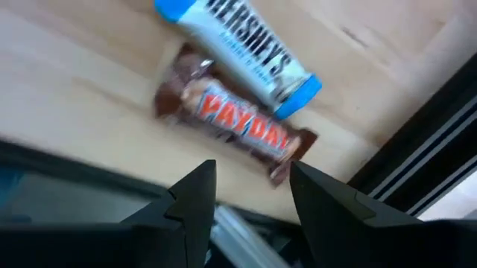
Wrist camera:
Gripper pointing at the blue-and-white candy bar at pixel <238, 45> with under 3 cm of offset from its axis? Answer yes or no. No.
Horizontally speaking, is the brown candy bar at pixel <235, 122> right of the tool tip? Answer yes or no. No.
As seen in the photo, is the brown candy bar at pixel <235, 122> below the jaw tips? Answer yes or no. No.
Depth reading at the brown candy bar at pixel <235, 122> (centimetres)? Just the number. 13.4
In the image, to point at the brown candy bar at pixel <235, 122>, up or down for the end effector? up
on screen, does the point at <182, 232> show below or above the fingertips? Below.
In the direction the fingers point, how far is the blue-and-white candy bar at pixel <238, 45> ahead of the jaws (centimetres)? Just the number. 3.3
